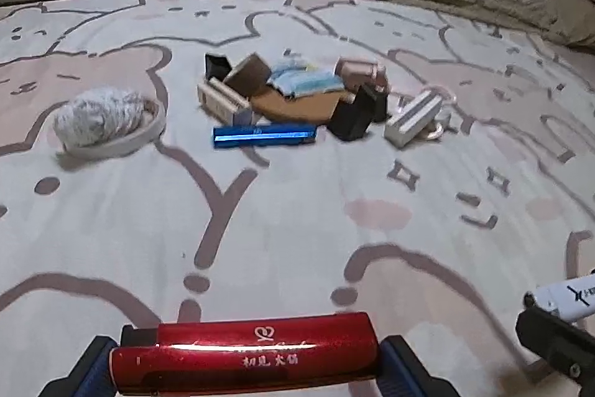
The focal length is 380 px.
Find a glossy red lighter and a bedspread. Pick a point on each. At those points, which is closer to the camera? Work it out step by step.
Glossy red lighter: pixel (246, 353), depth ≈ 10.5 cm
Bedspread: pixel (311, 212), depth ≈ 23.6 cm
Depths: 10.5 < 23.6
Answer: glossy red lighter
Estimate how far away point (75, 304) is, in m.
0.180
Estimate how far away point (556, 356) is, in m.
0.103
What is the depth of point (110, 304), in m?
0.183
